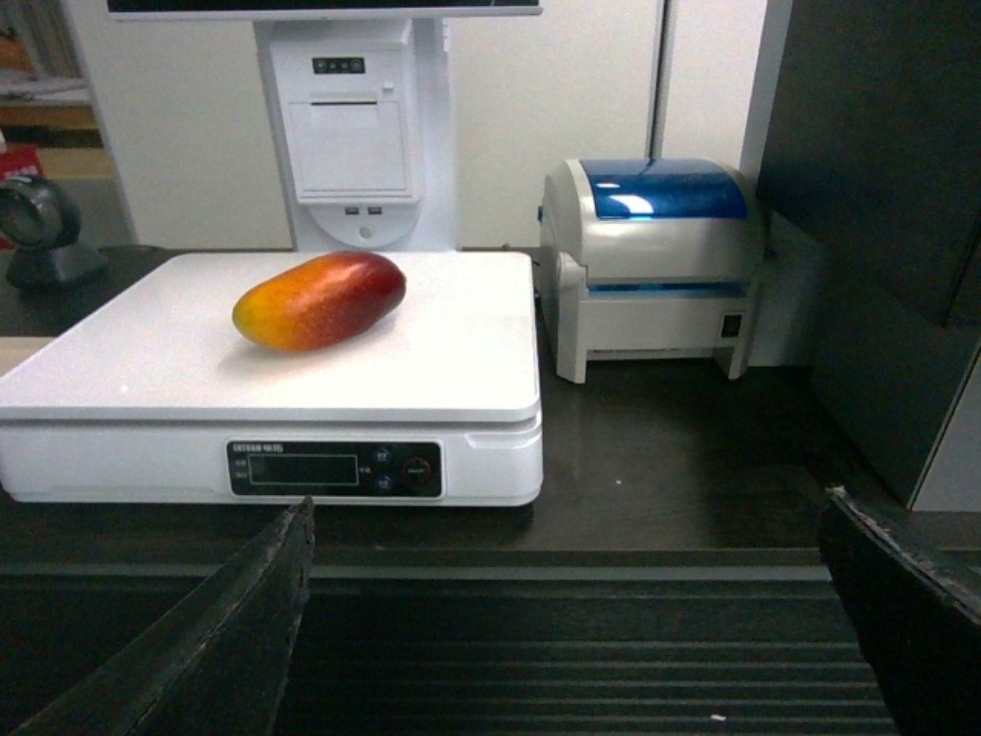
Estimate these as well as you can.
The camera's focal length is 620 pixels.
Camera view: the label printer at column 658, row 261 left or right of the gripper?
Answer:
Pretty sure it's right.
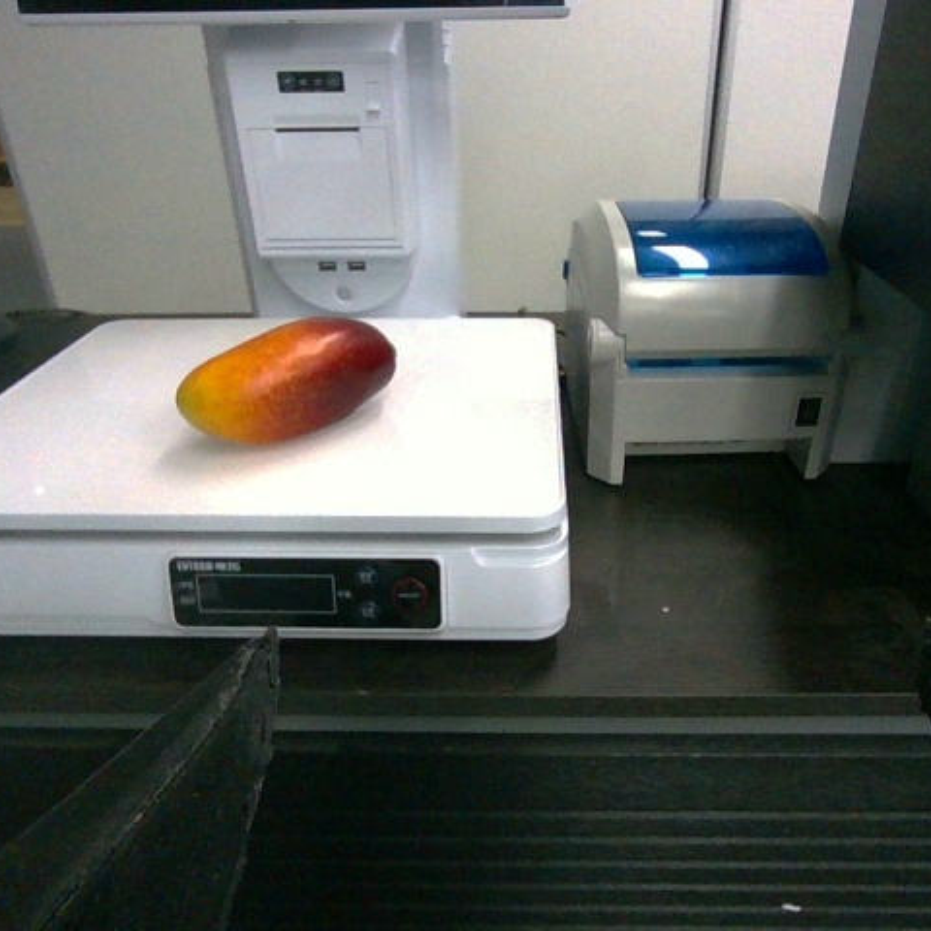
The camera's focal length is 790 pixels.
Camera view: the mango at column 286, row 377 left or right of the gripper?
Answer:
Pretty sure it's left.
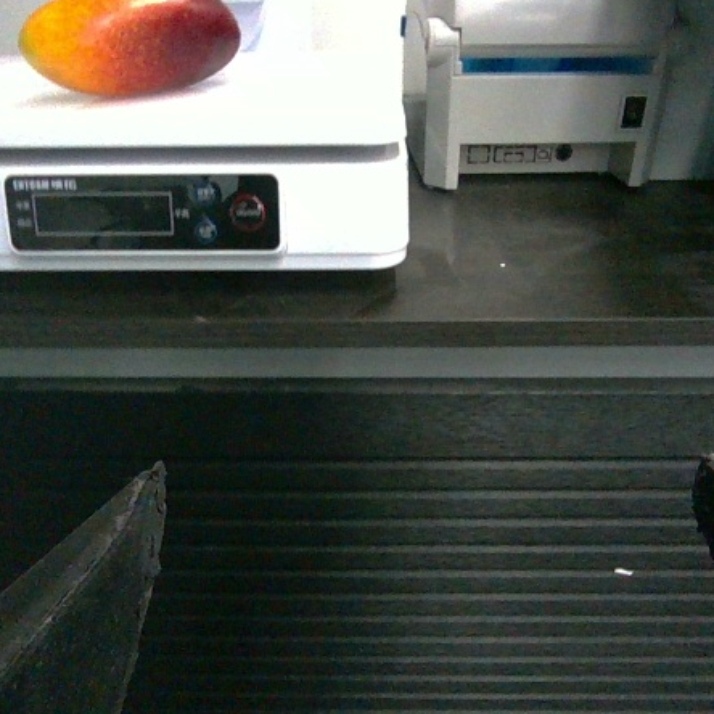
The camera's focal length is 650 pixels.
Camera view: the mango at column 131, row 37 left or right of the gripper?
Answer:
Pretty sure it's left.
